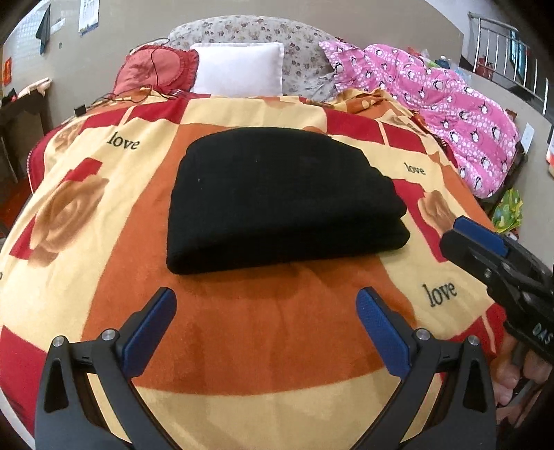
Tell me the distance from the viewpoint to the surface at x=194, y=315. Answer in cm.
12.2 cm
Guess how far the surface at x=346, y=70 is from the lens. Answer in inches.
29.2 in
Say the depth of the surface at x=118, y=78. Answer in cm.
60.9 cm
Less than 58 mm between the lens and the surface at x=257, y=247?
no
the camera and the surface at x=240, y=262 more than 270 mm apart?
no
